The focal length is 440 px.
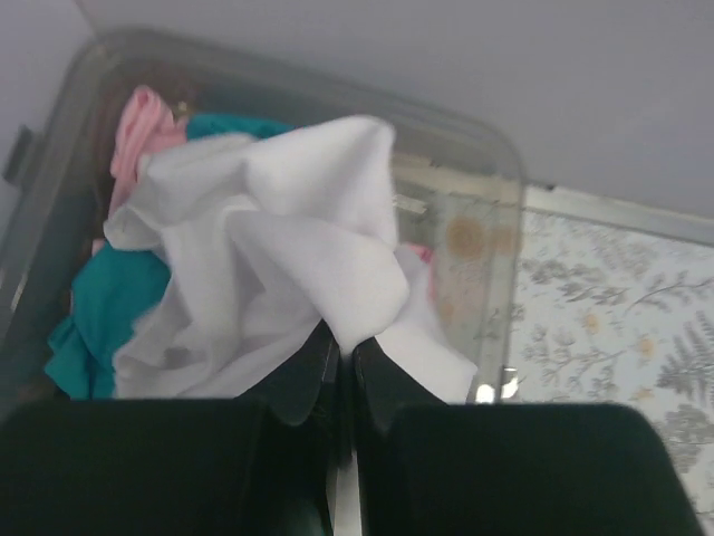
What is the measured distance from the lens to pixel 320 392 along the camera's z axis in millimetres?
82

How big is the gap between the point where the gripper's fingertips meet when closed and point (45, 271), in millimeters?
218

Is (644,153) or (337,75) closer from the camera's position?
(337,75)

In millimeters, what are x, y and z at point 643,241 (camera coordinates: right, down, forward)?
(282, -29, 414)

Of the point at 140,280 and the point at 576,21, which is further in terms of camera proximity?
the point at 140,280

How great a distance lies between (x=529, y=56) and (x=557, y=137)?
0.099 metres

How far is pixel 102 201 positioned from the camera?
12.04 inches

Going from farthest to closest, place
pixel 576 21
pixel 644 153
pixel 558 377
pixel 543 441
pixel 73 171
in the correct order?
1. pixel 558 377
2. pixel 644 153
3. pixel 73 171
4. pixel 576 21
5. pixel 543 441

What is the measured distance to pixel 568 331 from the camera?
38.5cm

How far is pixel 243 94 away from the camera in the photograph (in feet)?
1.054

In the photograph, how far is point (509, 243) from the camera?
1.277 feet

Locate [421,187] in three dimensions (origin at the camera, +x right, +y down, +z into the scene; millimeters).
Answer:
(63, -74, 381)

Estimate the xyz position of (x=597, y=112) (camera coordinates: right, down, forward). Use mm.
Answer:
(173, -111, 300)

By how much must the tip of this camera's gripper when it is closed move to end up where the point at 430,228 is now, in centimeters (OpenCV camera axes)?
(7.2, -5.5, 22.7)

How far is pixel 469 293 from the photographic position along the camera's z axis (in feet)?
1.234

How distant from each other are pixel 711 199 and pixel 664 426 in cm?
20.9

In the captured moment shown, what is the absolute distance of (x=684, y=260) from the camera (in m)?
0.418

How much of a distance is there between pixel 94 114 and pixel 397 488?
321mm

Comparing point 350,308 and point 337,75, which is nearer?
point 350,308

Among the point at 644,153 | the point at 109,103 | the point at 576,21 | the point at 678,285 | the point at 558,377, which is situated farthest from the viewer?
the point at 678,285

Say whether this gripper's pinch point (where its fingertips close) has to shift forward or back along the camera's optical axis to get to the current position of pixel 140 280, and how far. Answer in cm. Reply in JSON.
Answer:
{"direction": "forward", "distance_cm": 13.7}

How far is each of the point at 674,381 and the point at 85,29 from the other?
0.547 meters

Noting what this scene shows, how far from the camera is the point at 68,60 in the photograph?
0.274 m

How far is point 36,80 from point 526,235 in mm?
379

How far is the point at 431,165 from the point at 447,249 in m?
0.073

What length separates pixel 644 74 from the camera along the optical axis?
259 millimetres

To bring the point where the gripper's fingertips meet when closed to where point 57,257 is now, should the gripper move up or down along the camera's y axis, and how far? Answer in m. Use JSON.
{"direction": "up", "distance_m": 0.027}
